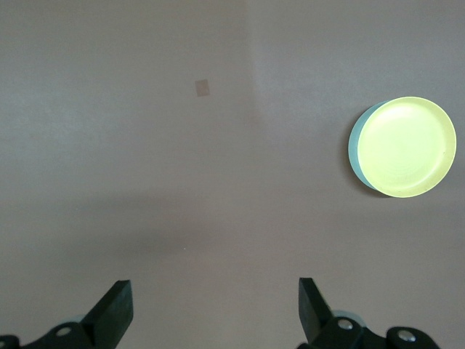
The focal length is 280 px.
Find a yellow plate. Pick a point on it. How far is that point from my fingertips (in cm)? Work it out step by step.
Where the fingertips would meet: pixel (217, 284), depth ≈ 16.4 cm
Yellow plate: pixel (407, 142), depth ≈ 53.3 cm
Ahead = object depth − fingertip depth = 53.3 − 16.4 = 36.9 cm
Right of the fingertips ≈ 34.1 cm
Down from the fingertips ≈ -13.0 cm
Distance = √(ahead² + right² + down²) = √(36.9² + 34.1² + (-13.0)²) = 51.9 cm
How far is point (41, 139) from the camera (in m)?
0.54
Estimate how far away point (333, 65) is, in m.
0.53
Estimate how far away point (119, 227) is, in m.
0.56
